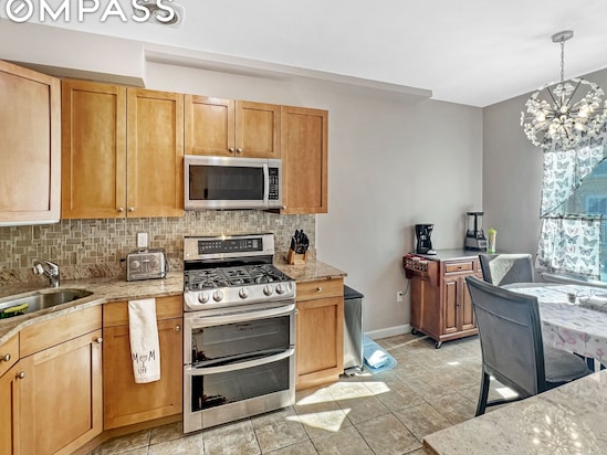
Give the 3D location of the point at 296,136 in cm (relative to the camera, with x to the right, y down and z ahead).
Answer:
(-6, -77, 296)

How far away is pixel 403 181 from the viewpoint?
3.94 m

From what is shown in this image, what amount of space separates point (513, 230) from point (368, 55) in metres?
2.68

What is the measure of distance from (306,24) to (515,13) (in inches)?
55.2

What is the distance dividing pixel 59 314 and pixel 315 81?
276 cm

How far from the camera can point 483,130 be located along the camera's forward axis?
4417mm

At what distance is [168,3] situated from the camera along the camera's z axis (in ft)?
7.25

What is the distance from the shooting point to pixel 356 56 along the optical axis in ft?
9.76

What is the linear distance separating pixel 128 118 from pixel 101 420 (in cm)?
198

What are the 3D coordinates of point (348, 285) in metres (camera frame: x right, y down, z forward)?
(0.48, 0.62, 3.65)

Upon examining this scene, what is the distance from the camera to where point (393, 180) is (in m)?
3.88

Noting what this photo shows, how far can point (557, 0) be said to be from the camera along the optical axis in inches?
86.6

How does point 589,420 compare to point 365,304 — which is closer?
point 589,420

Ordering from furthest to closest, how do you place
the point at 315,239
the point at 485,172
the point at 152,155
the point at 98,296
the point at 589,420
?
the point at 485,172, the point at 315,239, the point at 152,155, the point at 98,296, the point at 589,420

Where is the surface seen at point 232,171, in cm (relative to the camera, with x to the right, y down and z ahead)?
(-55, -43, 269)

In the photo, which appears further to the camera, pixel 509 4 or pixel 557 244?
pixel 557 244

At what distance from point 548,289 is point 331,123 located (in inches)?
94.9

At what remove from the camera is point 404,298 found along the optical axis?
155 inches

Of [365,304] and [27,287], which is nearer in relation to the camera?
[27,287]

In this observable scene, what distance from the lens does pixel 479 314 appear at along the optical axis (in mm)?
2131

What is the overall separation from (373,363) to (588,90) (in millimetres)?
3343

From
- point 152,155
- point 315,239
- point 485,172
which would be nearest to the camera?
point 152,155

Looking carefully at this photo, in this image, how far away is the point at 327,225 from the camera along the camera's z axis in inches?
139
